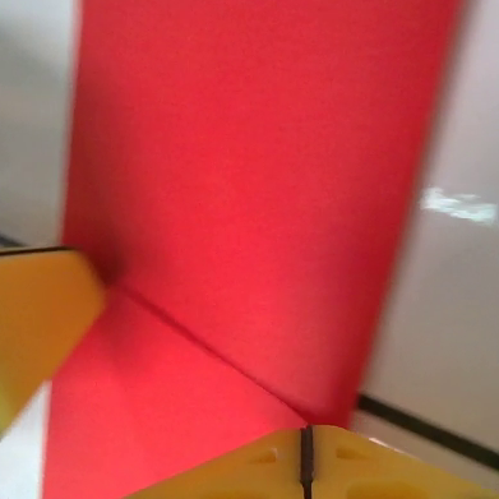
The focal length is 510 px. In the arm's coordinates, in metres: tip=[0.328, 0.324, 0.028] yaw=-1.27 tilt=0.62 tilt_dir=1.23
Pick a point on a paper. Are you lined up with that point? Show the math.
Paper: pixel (248, 175)
Spot straight below the gripper: (340, 428)
Error right in the picture: about -0.019 m
Error up in the picture: about 0.053 m
Picture right, in the arm's axes = (cos(yaw), sin(yaw)) = (cos(-1.27), sin(-1.27)) = (0.296, -0.955)
Picture up, in the arm's axes = (-sin(yaw), cos(yaw)) = (0.955, 0.296)
Move = error right * picture right + error up * picture up = -0.019 * (0.296, -0.955) + 0.053 * (0.955, 0.296) = (0.045, 0.034) m
New position = tip + move = (0.328, 0.324) + (0.045, 0.034) = (0.373, 0.358) m
Length of the move = sqrt(0.045^2 + 0.034^2) = 0.056 m
Lined up (within 0.02 m)? 0.056 >= 0.02, so no
